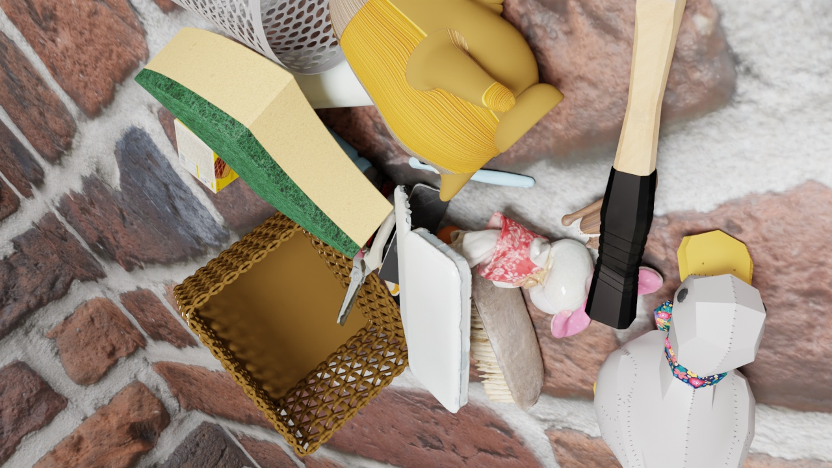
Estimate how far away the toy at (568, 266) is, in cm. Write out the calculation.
Edges: (473, 231), (645, 294)
True size parallel to the image plane ≈ 19.0 cm
Apparent size = √((645 - 473)² + (294 - 231)²) = 183 px
Focal length ≈ 600 px
Depth = focal length × true size / apparent size = 600 × 19.0 / 183 = 62.3 cm
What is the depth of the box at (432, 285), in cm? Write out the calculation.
Edges: (398, 187), (456, 411)
True size parallel to the image plane ≈ 25.7 cm
Apparent size = √((456 - 398)² + (411 - 187)²) = 231 px
Depth = focal length × true size / apparent size = 600 × 25.7 / 231 = 66.8 cm
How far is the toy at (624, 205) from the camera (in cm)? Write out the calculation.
Edges: (633, 175), (625, 252)
True size parallel to the image plane ≈ 7.1 cm
Apparent size = √((633 - 625)² + (252 - 175)²) = 77 px
Depth = focal length × true size / apparent size = 600 × 7.1 / 77 = 55.3 cm
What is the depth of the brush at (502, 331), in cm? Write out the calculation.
Edges: (481, 276), (522, 408)
True size parallel to the image plane ≈ 16.9 cm
Apparent size = √((522 - 481)² + (408 - 276)²) = 138 px
Depth = focal length × true size / apparent size = 600 × 16.9 / 138 = 73.5 cm
